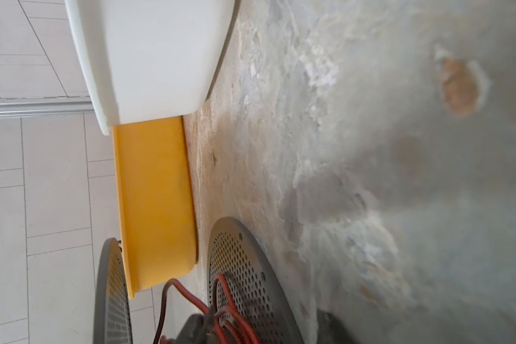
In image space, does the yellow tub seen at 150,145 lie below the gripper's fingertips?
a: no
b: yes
a
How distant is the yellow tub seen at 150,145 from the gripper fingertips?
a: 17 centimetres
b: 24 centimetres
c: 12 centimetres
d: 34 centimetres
b
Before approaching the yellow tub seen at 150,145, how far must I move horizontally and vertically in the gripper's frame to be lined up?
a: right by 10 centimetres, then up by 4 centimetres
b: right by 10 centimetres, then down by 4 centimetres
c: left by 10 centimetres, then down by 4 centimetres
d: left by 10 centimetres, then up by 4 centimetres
c
